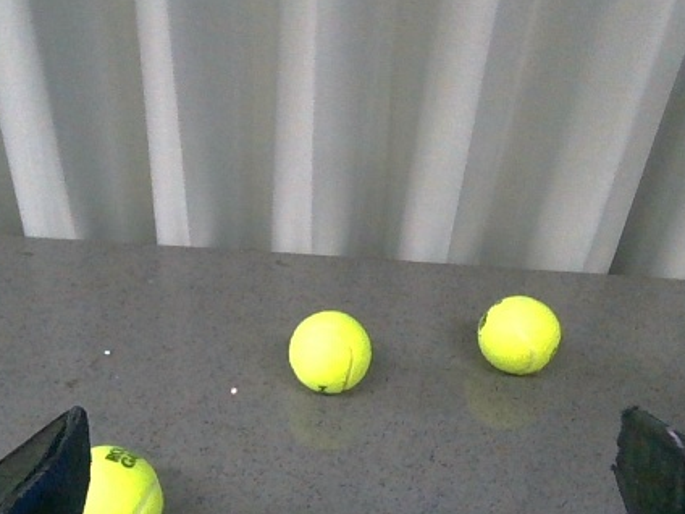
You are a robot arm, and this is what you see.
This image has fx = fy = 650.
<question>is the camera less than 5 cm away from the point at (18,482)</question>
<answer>Nope.</answer>
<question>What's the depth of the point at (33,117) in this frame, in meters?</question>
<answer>0.656 m.</answer>
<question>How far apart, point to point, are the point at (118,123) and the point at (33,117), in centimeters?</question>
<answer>8.7 cm.</answer>
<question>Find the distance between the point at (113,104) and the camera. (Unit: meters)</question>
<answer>0.683 m.</answer>
